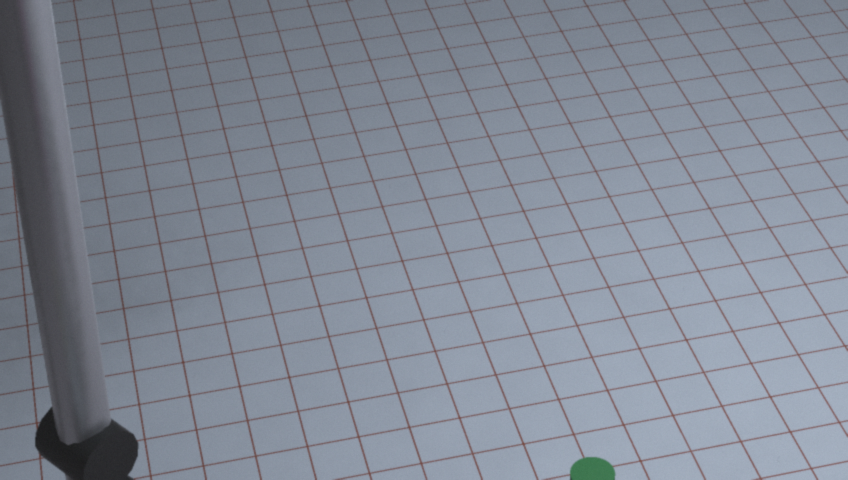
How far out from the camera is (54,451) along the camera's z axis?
1.324 m

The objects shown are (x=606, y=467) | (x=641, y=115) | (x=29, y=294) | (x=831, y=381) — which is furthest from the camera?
(x=641, y=115)

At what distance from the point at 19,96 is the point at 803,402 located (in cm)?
71.5

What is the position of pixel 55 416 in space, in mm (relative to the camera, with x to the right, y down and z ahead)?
(-271, 130, 1308)

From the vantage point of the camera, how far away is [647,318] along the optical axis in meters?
1.578

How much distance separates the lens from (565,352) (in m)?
1.546

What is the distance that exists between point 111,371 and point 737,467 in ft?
1.772

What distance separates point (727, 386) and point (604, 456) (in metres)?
0.136

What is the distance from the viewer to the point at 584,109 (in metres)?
1.838

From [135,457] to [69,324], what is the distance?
14.8 centimetres

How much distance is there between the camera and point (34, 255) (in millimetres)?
1211

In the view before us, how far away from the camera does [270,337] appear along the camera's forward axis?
157.2 cm

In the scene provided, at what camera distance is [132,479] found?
1.395m

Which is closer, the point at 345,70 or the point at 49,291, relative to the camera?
the point at 49,291

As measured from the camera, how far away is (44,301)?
48.56 inches

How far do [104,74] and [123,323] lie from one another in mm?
417

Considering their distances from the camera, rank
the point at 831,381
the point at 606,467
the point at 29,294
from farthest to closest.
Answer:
1. the point at 29,294
2. the point at 831,381
3. the point at 606,467

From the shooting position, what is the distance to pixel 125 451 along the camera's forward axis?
1.331 metres

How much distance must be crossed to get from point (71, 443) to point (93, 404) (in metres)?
0.040

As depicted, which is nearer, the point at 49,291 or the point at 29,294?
the point at 49,291

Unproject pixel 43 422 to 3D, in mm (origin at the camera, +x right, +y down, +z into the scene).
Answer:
(-285, 137, 1331)

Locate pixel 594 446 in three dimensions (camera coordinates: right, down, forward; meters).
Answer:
(0.140, 0.169, 1.455)
